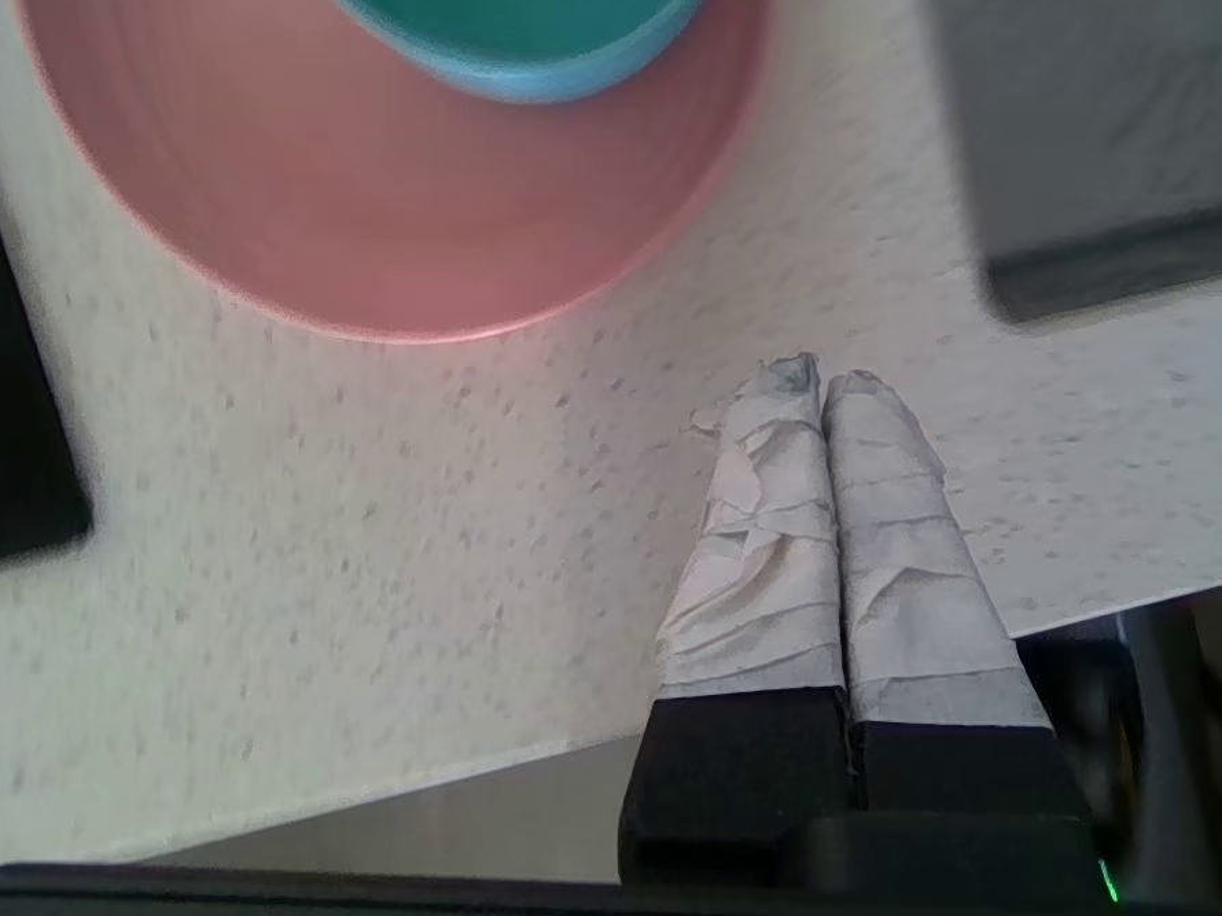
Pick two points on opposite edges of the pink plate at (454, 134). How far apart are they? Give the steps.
Real span ≈ 18.3 cm
Opposite edges: (74, 134), (739, 134)
Span in the image = 739 - 74 = 665 px
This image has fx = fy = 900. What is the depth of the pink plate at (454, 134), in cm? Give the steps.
Depth = focal length × real span / span in the image = 900 × 18.3 / 665 = 24.8 cm
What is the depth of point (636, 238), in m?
0.26
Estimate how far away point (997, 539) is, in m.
0.31
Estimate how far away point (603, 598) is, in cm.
30.1
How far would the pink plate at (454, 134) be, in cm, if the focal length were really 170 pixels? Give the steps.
Depth = focal length × real span / span in the image = 170 × 18.3 / 665 = 4.7 cm
